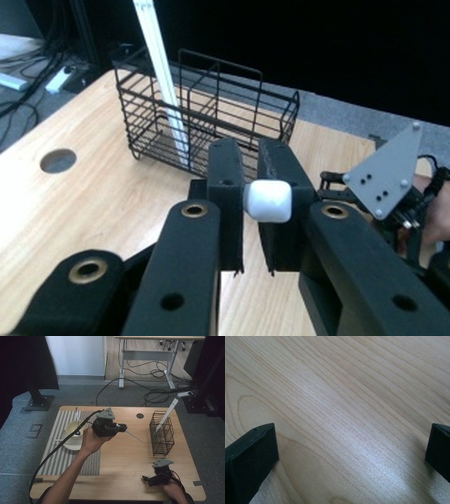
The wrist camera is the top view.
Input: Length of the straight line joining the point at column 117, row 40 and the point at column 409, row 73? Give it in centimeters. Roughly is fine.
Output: 151 cm
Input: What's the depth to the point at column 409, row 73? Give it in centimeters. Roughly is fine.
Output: 114 cm
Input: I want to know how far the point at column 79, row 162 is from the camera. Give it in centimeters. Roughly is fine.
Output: 45 cm
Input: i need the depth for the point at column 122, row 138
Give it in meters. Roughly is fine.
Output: 0.49 m
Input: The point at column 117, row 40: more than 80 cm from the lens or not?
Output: yes
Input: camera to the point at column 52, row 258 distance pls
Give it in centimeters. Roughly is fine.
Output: 35 cm
